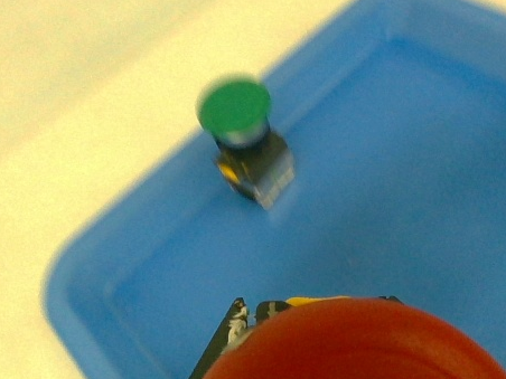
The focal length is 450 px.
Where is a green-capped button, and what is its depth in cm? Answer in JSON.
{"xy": [234, 111], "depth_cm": 22.1}
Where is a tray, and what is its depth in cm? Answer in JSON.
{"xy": [452, 131], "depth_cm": 28.1}
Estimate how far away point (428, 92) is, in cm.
29.9
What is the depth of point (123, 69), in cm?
36.4
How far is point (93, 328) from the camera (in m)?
0.23
